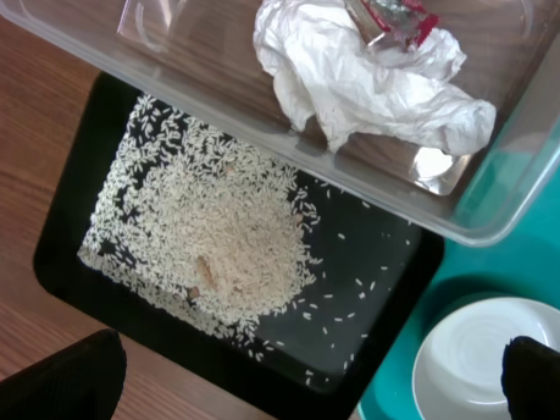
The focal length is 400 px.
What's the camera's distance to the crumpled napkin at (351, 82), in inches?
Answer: Looks like 9.4 inches.
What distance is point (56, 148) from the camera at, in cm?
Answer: That's 35.4 centimeters.
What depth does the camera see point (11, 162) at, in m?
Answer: Roughly 0.366 meters from the viewpoint.
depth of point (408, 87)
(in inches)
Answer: 9.2 inches, roughly.
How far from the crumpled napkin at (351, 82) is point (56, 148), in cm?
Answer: I get 26.1 centimeters.
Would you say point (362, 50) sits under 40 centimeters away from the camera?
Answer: yep
